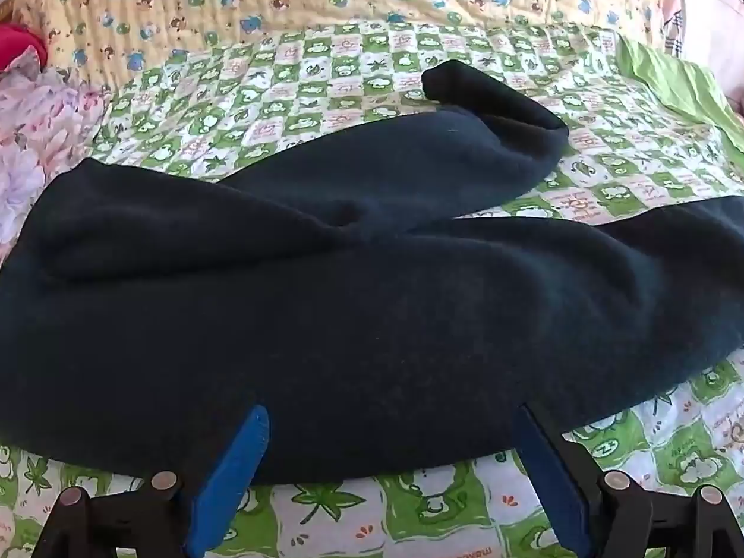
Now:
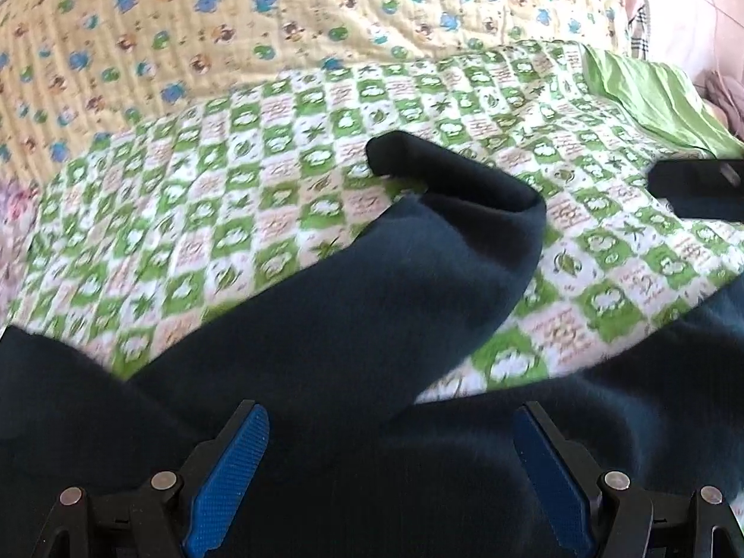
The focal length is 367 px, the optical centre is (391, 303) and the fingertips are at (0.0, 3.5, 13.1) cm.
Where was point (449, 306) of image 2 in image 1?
[484, 169]
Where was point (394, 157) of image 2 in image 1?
[446, 83]
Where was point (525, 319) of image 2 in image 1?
[545, 192]
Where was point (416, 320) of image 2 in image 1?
[458, 171]
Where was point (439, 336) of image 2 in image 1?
[475, 187]
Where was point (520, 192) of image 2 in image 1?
[549, 118]
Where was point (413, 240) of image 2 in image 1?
[460, 124]
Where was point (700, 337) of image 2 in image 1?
[694, 222]
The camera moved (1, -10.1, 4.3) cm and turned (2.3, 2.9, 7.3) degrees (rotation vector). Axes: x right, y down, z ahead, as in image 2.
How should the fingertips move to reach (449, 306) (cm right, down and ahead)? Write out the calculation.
Match in image 1: (484, 169)
Lens distortion: too large to triangulate
Estimated depth ≈ 21.8 cm
Right of the camera = (x - centre x) · depth / focal length = (449 - 391) · 21.8 / 367 = 3.4 cm
Down from the camera = (y - centre y) · depth / focal length = (306 - 303) · 21.8 / 367 = 0.2 cm
Offset = (right, down, depth) - fingertips = (3.4, 0.2, 21.8) - (0.0, 3.5, 13.1) = (3.4, -3.3, 8.7) cm
Between the fingers? no
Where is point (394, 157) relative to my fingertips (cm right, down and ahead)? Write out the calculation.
Match in image 1: (446, 83)
Lens distortion: too large to triangulate
Estimated depth ≈ 30.9 cm
Right of the camera ≈ 0.3 cm
Down from the camera ≈ -13.1 cm
Offset = (right, down, depth) - fingertips = (0.3, -13.1, 30.9) - (0.0, 3.5, 13.1) = (0.3, -16.6, 17.8) cm
Between the fingers? no
